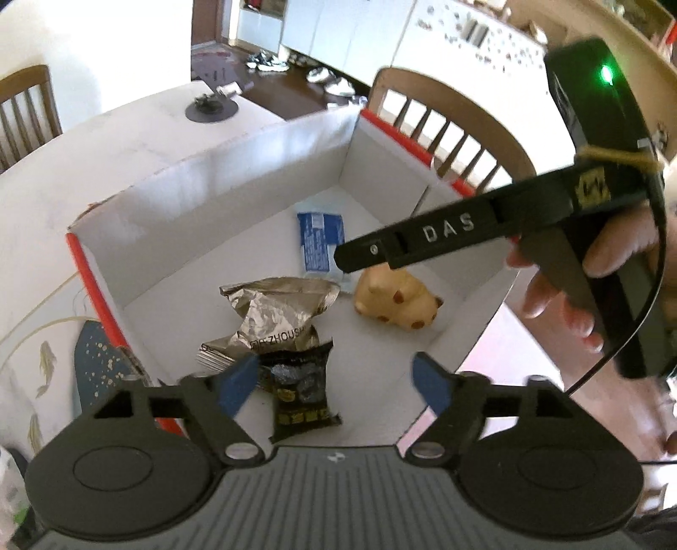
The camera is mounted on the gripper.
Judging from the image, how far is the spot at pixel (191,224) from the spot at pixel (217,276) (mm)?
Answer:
55 mm
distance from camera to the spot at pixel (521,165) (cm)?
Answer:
55.7 cm
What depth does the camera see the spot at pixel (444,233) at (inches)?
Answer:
5.3 in
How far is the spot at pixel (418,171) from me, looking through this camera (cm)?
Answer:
27.5 cm
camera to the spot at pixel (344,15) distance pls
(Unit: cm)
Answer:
153.1 cm
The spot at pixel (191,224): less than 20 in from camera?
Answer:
Yes
